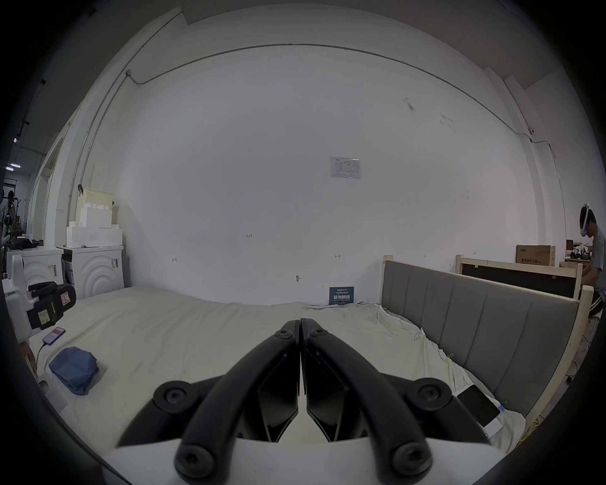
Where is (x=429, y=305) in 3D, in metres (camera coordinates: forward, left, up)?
(0.608, -0.530, -0.263)

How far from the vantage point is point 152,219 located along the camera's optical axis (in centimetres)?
117.5

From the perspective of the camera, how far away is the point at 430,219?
1239 millimetres

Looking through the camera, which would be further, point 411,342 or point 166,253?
point 166,253

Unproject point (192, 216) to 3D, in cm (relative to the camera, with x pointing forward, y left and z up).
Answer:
(118.6, 84.4, 20.4)

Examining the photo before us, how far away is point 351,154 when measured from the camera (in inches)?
47.79

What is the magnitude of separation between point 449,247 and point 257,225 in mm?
1614

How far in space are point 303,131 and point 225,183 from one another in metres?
0.705

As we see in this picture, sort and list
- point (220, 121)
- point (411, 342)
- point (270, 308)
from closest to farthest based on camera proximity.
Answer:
1. point (411, 342)
2. point (270, 308)
3. point (220, 121)

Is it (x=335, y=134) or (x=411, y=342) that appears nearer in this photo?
(x=411, y=342)

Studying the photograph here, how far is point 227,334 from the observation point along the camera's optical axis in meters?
0.692

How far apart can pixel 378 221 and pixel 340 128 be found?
0.786 meters

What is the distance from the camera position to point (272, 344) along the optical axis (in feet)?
0.245

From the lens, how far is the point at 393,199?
1.228m

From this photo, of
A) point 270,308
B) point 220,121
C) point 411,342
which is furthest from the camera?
point 220,121

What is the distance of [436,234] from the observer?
124.2 centimetres

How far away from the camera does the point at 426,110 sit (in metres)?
1.227

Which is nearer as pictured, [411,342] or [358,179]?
[411,342]

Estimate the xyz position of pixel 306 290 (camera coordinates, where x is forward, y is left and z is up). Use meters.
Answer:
(1.214, -0.022, -0.327)

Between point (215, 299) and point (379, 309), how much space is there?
3.695 feet

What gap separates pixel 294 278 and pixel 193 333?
0.732 m

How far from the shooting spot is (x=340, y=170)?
1.214 m

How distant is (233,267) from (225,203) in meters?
0.461
